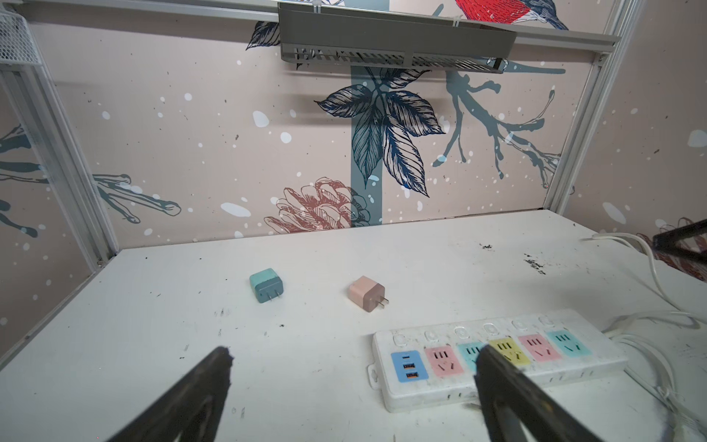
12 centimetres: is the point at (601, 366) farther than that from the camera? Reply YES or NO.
YES

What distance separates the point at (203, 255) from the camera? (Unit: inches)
20.0 inches

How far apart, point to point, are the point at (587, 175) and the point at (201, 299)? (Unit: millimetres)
990 millimetres

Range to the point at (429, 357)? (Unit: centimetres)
29.0 centimetres

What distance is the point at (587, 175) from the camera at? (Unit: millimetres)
706 millimetres

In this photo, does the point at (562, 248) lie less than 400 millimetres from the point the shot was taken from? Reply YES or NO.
NO

